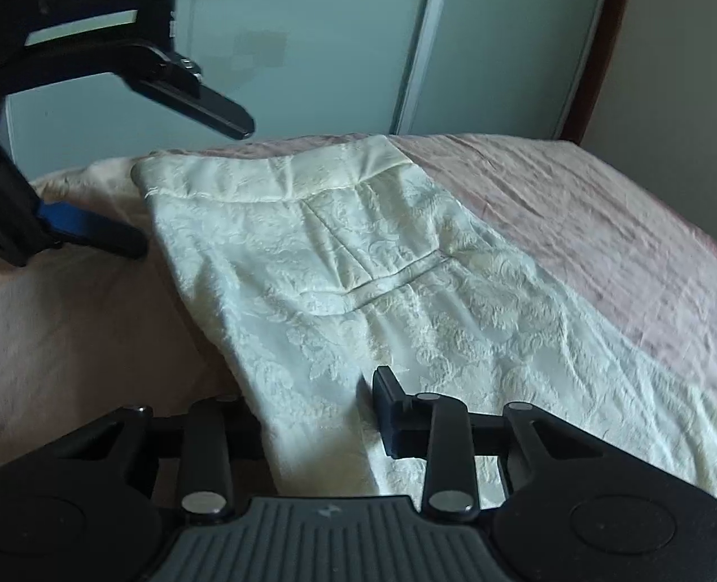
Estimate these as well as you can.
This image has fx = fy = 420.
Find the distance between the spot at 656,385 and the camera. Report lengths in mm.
217 millimeters
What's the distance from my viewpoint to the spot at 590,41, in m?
1.043 meters
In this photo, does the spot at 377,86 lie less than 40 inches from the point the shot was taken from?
yes
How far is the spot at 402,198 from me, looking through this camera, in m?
0.246 meters
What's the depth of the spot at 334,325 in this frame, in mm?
156 millimeters
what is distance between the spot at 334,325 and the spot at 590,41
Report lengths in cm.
143.7 centimeters
